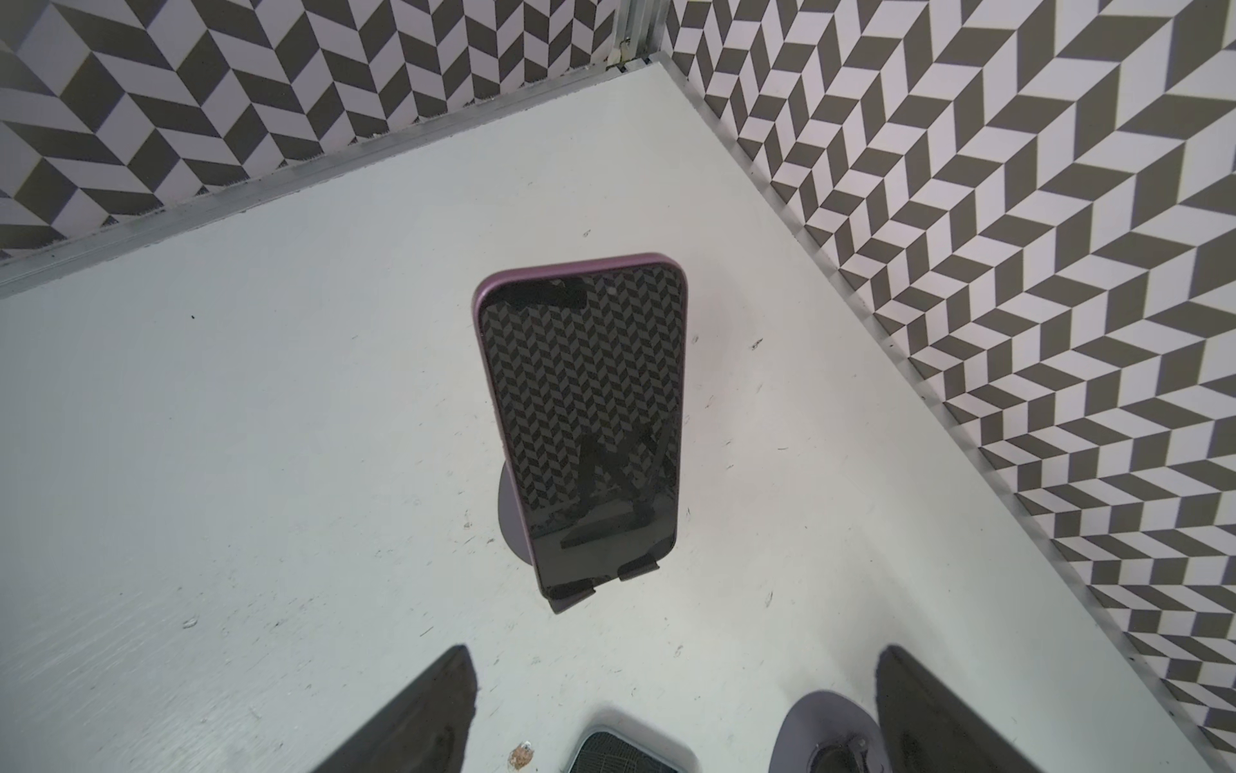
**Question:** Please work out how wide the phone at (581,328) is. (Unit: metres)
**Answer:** About 0.071 m

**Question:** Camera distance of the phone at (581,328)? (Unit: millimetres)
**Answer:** About 143 mm

